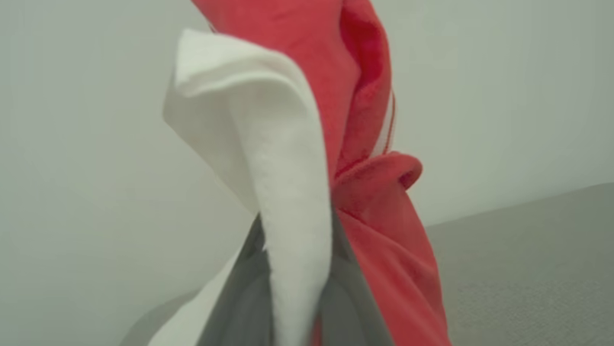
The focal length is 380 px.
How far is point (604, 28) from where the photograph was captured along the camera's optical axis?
2.022 feet

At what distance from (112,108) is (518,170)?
25.72 inches

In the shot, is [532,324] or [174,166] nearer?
[532,324]

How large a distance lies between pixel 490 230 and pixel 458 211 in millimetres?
114

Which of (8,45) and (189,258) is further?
(189,258)

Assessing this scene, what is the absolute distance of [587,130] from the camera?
67.6 centimetres

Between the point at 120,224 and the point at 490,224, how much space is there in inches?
21.27

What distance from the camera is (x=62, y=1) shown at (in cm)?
41.5

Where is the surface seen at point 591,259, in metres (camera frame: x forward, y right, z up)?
(0.459, 0.366, -0.110)

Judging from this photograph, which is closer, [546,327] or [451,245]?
[546,327]

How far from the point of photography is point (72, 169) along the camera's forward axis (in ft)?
1.538

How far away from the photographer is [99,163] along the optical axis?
18.85 inches

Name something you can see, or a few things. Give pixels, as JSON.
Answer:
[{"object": "garment", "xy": [281, 119]}]

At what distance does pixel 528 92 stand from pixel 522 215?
20.5 cm

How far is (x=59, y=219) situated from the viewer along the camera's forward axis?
0.481m

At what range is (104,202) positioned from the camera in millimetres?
494

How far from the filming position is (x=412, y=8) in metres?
0.532

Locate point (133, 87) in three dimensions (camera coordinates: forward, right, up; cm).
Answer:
(46.7, -21.4, 10.5)
